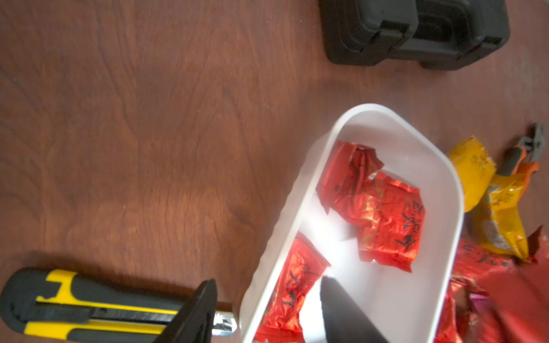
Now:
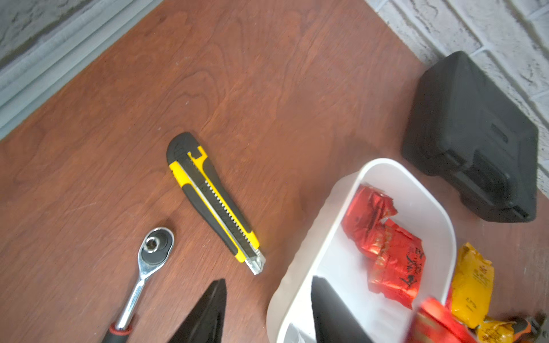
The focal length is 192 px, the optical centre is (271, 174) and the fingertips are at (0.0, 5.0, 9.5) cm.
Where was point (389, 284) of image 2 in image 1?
[383, 249]
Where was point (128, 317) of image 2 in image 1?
out of view
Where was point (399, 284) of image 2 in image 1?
[395, 247]
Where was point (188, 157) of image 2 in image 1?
[42, 304]
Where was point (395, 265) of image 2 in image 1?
[388, 226]
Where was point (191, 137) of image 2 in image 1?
[28, 272]
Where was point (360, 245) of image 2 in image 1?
[346, 216]
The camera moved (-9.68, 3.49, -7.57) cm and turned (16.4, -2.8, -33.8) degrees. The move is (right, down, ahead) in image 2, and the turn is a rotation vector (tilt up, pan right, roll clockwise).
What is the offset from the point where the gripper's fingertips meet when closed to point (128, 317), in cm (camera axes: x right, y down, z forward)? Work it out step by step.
In image 1: out of view, so can't triangulate
Depth by eye ≈ 17.3 cm
Right of the camera ≈ -12.9 cm
Down from the camera ≈ 12.1 cm
From the fingertips = (right, down, depth) - fingertips = (-12.9, 12.1, 17.3) - (0.0, 5.0, 9.5) = (-12.9, 7.1, 7.8) cm
Would closing now pinch that exact spot? no
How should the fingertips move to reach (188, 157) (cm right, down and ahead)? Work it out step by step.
In image 1: (42, 304)
Lens distortion: small
With the camera's turn undone = (42, 304) rotated by (-16.4, 2.8, 33.8) degrees = (-16, 209)
Parallax in x = -16 - 188 = -204 px
Pixels from centre = -16 - 271 = -287 px
Depth = (focal length × move right - pixels from centre × move ahead) / parallax = (192 × (-9.68) - (-287) × (-7.57)) / (-204) = (-1858.56 - 2172.59) / (-204) = -4031.15 / (-204) = 19.8 cm
Right of the camera ≈ -8.6 cm
Down from the camera ≈ -1.6 cm
From the fingertips = (right, down, depth) - fingertips = (-8.6, -1.6, 19.8) - (0.0, 5.0, 9.5) = (-8.6, -6.6, 10.3) cm
Would closing now pinch that exact spot? no
